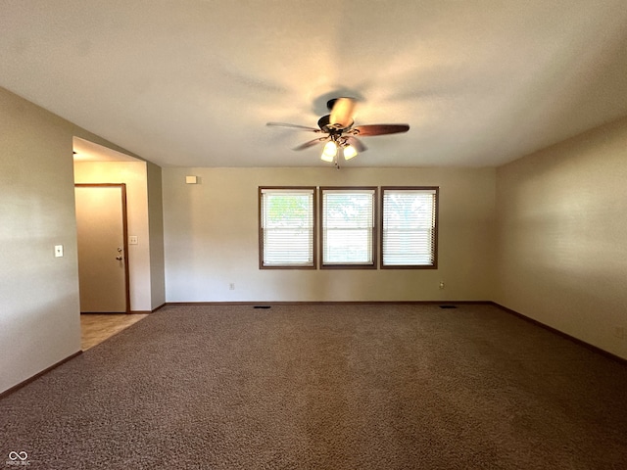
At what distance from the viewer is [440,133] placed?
123 inches

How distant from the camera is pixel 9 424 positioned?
1.78 meters

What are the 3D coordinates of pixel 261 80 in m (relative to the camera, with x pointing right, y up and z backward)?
(-0.44, 1.30, -2.12)

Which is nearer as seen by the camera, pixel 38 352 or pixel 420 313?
pixel 38 352

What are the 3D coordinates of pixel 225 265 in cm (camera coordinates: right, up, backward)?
(-158, -56, -450)

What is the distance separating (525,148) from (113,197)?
6189mm

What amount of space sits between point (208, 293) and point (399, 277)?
11.4 ft

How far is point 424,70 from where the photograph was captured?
1.98 meters

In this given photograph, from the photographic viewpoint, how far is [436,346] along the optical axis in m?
2.96

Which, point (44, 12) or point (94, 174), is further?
point (94, 174)

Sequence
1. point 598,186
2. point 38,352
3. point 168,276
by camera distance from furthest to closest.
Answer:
point 168,276 → point 598,186 → point 38,352

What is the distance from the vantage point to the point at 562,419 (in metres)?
1.80

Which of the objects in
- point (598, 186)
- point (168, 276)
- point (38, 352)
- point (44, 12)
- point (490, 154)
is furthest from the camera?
point (168, 276)

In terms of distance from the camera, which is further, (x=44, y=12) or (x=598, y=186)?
(x=598, y=186)

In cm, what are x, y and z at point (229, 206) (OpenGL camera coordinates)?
(-149, 52, -446)

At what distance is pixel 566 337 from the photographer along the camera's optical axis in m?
3.15

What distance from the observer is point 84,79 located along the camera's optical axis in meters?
2.07

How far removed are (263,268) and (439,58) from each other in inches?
148

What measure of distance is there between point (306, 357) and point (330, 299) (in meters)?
1.89

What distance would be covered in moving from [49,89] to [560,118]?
16.2 ft

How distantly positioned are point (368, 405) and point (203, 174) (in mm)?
4197

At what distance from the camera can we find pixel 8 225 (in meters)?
2.12

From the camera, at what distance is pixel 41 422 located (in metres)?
1.80
